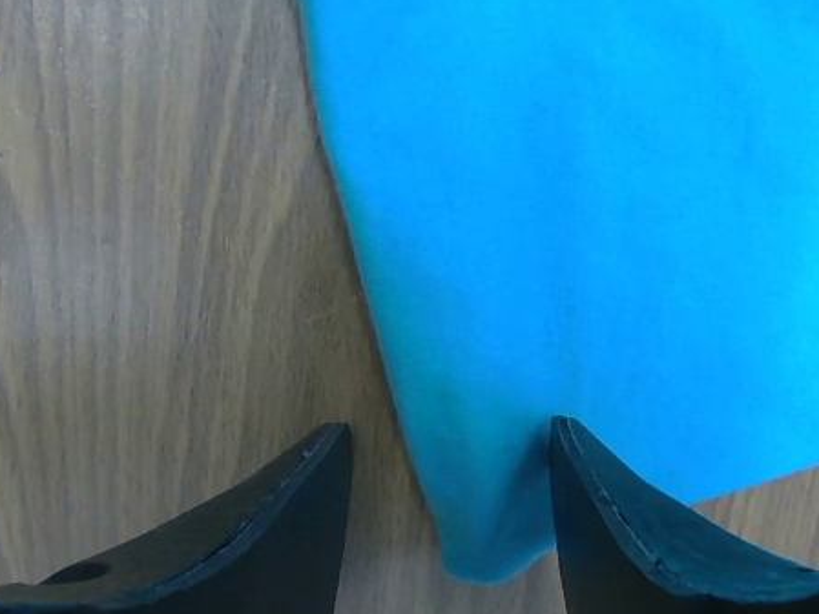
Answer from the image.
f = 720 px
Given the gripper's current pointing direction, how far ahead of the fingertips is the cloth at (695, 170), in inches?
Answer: 2 inches
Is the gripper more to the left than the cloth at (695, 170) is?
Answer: Yes
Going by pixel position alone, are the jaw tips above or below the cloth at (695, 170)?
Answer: Below
